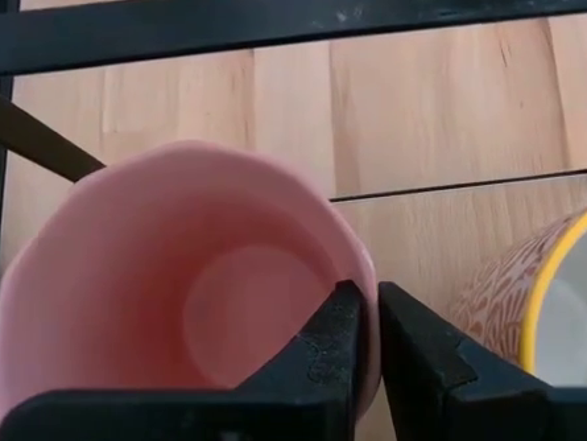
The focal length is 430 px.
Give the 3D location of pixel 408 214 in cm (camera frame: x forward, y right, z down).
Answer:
(19.6, 5.4, -0.3)

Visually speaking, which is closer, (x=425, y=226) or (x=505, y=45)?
(x=425, y=226)

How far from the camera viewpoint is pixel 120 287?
0.125 metres

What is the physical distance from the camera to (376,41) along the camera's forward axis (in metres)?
0.262

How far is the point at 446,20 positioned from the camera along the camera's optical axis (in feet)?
0.220

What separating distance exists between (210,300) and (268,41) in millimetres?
101

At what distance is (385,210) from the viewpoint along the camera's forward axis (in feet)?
0.648

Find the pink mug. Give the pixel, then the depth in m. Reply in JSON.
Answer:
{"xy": [177, 329], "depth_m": 0.146}

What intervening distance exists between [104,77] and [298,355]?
261mm

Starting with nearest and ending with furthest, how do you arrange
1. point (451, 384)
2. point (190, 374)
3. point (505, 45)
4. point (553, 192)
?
1. point (451, 384)
2. point (190, 374)
3. point (553, 192)
4. point (505, 45)

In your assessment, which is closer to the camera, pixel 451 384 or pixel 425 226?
pixel 451 384

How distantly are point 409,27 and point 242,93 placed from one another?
20.7cm

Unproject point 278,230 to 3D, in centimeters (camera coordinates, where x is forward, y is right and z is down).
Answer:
(13.2, -0.4, 0.3)

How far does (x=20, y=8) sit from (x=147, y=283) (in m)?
0.254

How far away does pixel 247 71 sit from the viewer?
10.49 inches

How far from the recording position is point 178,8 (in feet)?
0.229

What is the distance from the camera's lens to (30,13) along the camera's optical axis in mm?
72

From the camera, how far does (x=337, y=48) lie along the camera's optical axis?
0.866 ft
